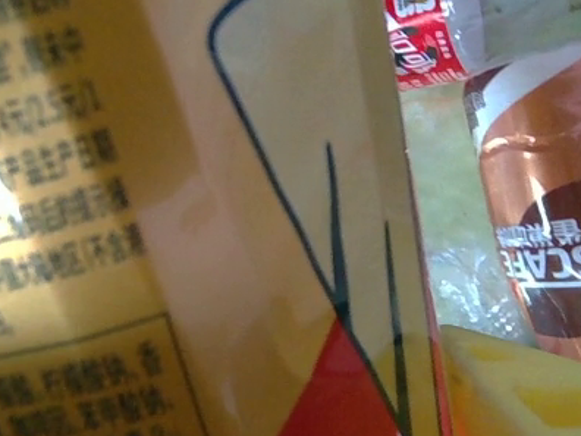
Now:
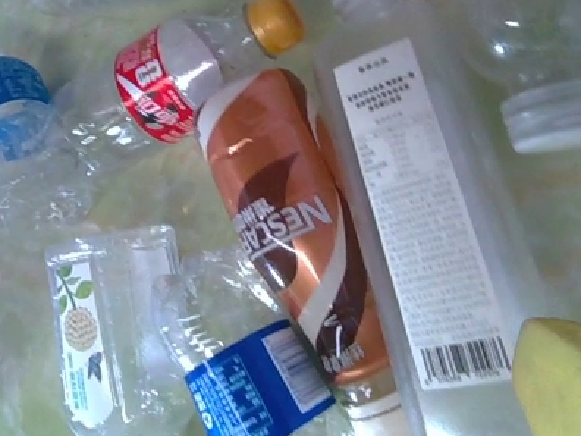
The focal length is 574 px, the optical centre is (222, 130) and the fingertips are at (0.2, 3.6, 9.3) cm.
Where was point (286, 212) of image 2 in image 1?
out of view
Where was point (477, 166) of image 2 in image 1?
out of view
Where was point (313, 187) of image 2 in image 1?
out of view
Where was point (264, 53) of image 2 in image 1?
out of view
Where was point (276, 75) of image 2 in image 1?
out of view
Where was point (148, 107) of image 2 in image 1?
[399, 46]
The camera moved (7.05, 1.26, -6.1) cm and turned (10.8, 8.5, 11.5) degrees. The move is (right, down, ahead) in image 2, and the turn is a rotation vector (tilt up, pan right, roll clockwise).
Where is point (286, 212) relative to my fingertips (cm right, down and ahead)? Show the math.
Match in image 1: out of view, so can't triangulate
Depth by eye ≈ 23.8 cm
Right of the camera = (x − centre x) × depth / focal length = (286 − 222) × 23.8 / 574 = 2.7 cm
Down from the camera = (y − centre y) × depth / focal length = (212 − 130) × 23.8 / 574 = 3.4 cm
From the fingertips = (right, down, depth) − fingertips = (2.7, 3.4, 23.8) − (0.2, 3.6, 9.3) = (2.5, -0.2, 14.5) cm
Is that point where the fingertips would close? no
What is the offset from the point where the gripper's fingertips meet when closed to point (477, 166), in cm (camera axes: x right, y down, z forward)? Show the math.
Match in image 1: out of view, so can't triangulate
Depth by eye ≈ 20.7 cm
Right of the camera = (x − centre x) × depth / focal length = (477 − 222) × 20.7 / 574 = 9.2 cm
Down from the camera = (y − centre y) × depth / focal length = (166 − 130) × 20.7 / 574 = 1.3 cm
From the fingertips = (right, down, depth) − fingertips = (9.2, 1.3, 20.7) − (0.2, 3.6, 9.3) = (9.0, -2.3, 11.4) cm
Is that point where the fingertips would close? no
